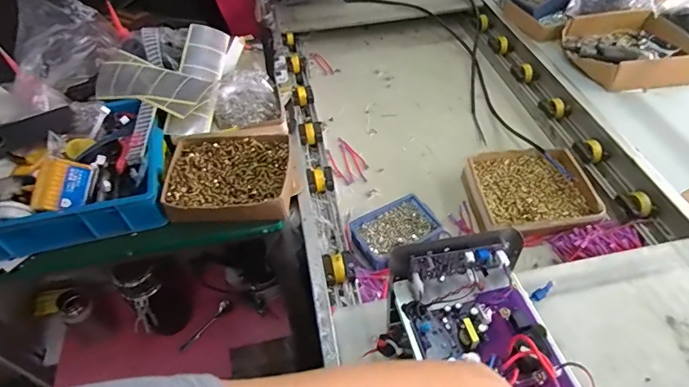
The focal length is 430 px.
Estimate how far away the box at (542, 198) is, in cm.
84.8
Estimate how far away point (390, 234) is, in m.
0.775
